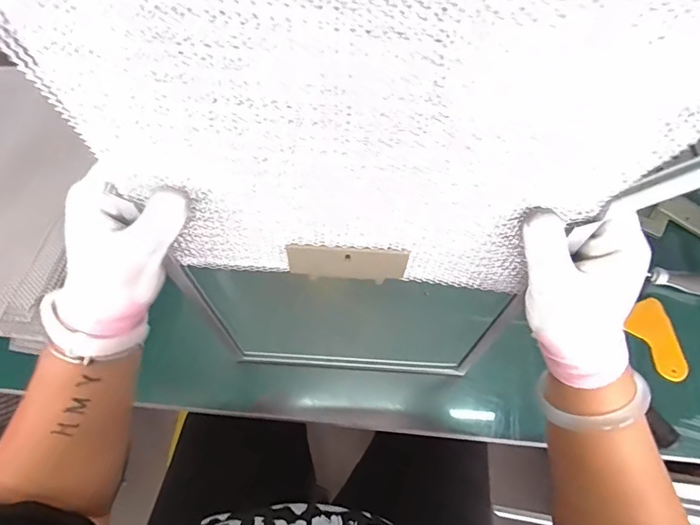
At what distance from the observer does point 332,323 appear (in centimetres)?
77.5

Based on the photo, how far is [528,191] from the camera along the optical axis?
0.25 m

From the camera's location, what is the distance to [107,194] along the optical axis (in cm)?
26.1

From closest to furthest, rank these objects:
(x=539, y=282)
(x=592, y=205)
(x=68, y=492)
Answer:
(x=592, y=205), (x=539, y=282), (x=68, y=492)

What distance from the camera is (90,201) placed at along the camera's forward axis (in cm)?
26.5

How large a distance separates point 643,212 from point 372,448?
54.3 centimetres

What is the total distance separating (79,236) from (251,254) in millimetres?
107

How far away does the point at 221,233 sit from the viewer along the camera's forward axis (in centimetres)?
30.4

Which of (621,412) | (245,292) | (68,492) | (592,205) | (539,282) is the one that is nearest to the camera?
(592,205)

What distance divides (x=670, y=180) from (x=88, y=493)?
45.0 centimetres

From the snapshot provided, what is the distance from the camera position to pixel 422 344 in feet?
2.36

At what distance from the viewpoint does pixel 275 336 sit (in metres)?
0.77

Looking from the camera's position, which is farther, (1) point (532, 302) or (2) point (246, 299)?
(2) point (246, 299)

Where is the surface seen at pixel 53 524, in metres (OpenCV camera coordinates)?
(-0.233, 0.205, 0.352)

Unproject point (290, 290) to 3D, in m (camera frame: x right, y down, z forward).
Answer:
(-0.104, 0.049, 0.778)

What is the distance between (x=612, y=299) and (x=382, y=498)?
517mm

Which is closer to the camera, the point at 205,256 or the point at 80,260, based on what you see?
the point at 80,260

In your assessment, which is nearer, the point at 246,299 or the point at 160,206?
the point at 160,206

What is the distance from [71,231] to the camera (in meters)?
0.28

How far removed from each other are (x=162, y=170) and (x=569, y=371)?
286mm

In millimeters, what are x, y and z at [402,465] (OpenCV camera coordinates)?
(80, 306, 675)

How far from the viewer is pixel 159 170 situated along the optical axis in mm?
251

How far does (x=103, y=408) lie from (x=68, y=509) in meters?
0.09
